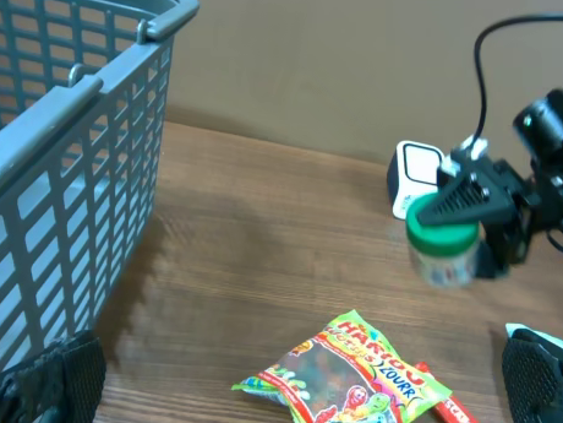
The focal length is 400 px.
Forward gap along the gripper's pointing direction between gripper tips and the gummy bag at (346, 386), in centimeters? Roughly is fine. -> 18
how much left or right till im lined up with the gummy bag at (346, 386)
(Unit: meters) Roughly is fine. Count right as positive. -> 0.04
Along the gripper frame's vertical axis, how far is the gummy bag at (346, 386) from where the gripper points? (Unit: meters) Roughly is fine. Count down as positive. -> 0.23
